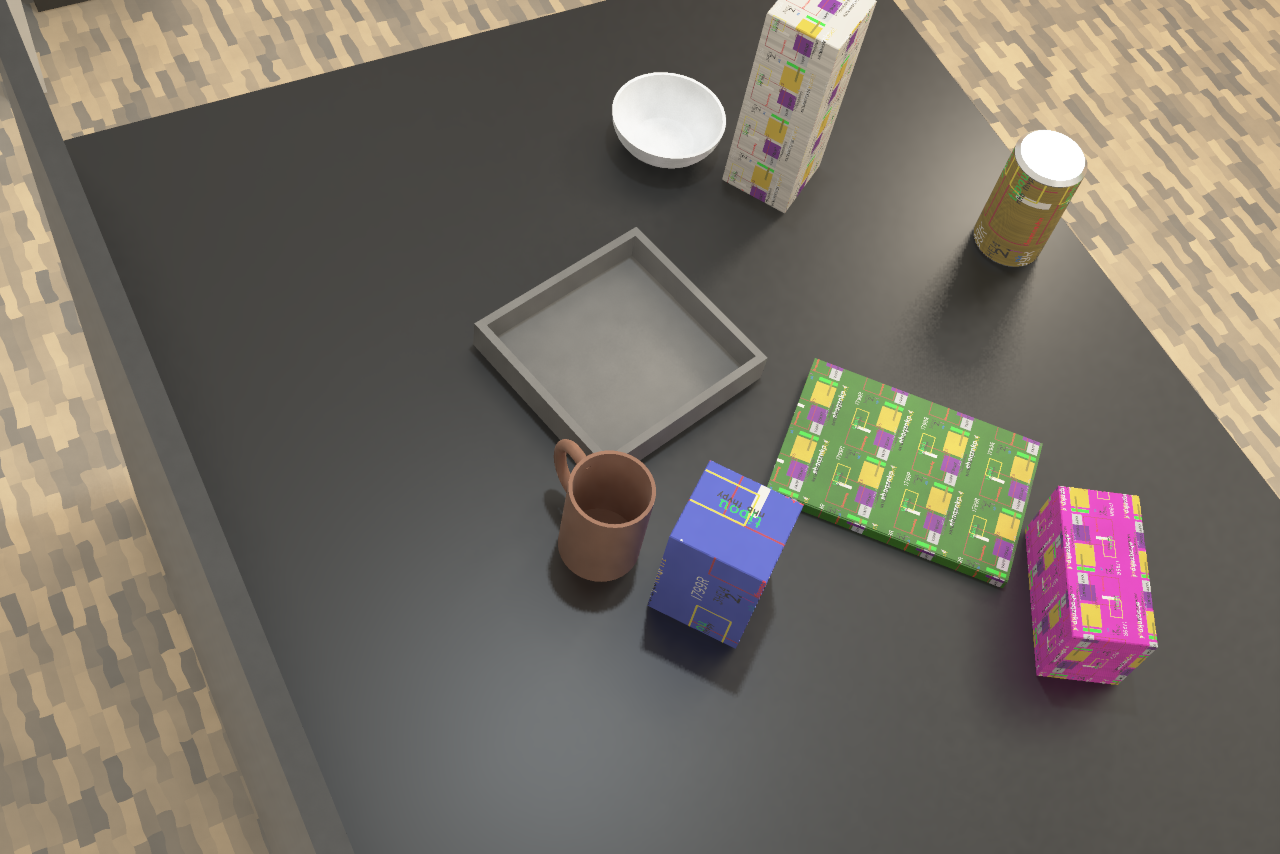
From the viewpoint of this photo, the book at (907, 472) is 1.25 m away.
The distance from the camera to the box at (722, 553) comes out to 1.07 m.
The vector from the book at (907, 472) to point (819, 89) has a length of 0.33 m.
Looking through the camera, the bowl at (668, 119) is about 1.44 m away.
